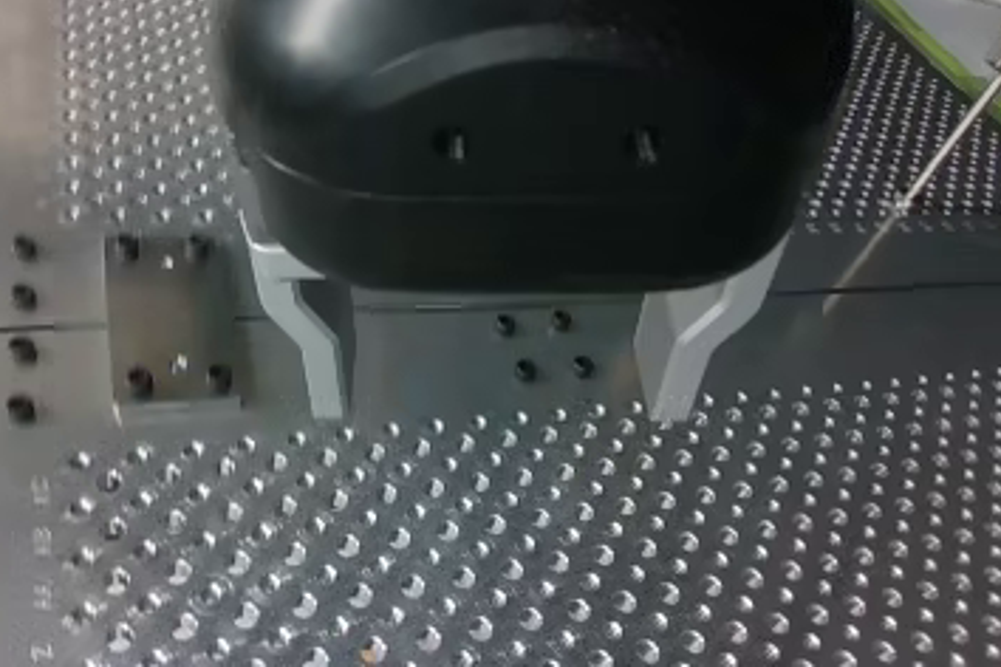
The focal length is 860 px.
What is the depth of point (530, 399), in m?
0.390
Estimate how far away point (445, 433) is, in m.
0.365
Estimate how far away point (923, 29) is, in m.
0.837
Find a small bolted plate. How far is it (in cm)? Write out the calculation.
Pixel: (168, 329)
Endpoints: (108, 322), (232, 314)
Size in pixels = √((232 − 108)² + (322 − 314)²) = 124 px
Actual size ≈ 5.1 cm
Distance from the camera = focal length × actual size / size in pixels = 860 × 5.1 / 124 = 35.4 cm
